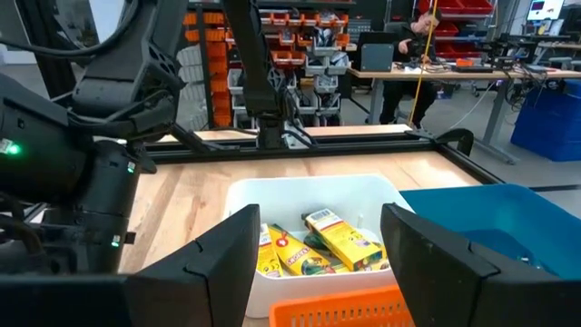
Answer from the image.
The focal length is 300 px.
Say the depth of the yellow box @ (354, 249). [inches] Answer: 12.0
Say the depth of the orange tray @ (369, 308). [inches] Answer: 9.6
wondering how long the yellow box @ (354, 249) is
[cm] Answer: 8.9
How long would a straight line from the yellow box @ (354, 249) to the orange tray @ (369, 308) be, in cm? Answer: 6.8
